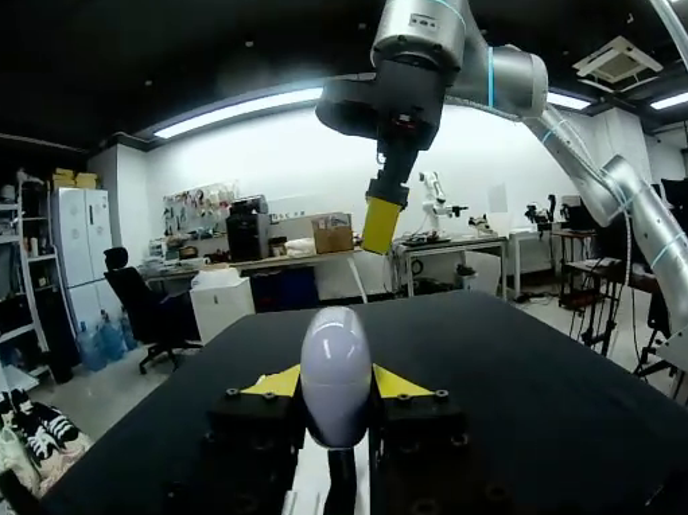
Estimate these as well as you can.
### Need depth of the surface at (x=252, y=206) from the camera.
2.76 metres.

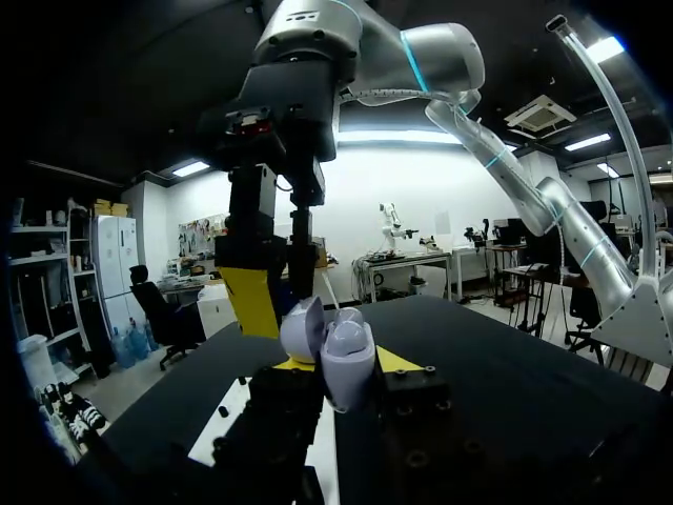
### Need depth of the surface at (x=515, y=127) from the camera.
2.39 metres.

